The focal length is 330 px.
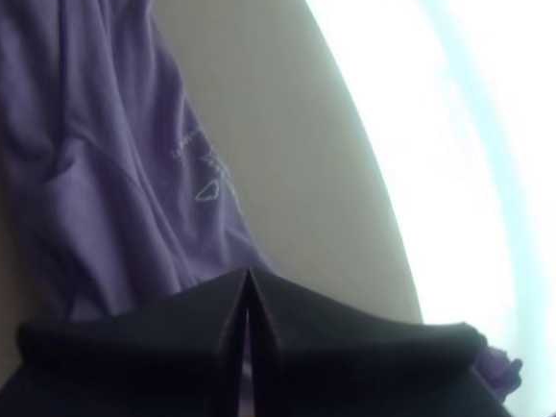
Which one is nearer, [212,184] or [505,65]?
[212,184]

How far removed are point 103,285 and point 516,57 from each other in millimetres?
617

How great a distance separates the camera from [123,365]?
0.04 meters

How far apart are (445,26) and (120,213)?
581 millimetres

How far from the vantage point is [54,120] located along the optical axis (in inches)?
6.42

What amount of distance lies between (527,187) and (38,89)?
646 millimetres

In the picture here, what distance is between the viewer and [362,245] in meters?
0.39

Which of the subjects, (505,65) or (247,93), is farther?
(505,65)

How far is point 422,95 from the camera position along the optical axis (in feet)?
1.74

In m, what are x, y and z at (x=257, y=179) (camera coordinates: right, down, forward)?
(-0.018, -0.027, 0.299)

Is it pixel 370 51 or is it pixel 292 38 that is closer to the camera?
pixel 292 38

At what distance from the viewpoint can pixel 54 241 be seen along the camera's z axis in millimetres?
139

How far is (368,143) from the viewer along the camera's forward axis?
45.4cm

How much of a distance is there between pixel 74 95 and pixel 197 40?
156 millimetres

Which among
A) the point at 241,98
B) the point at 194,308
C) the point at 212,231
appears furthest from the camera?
the point at 241,98

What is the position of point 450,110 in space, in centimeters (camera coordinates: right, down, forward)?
(30.7, -16.7, 50.5)

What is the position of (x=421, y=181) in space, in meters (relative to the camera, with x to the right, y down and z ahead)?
(0.261, -0.047, 0.559)

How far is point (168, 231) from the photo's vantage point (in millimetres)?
212

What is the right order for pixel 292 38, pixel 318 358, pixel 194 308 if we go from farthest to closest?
pixel 292 38 > pixel 194 308 > pixel 318 358

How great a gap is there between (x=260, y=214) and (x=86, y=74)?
18.4cm

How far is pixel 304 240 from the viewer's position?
0.32m

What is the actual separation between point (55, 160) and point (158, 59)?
0.14 m

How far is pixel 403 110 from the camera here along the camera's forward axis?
22.84 inches
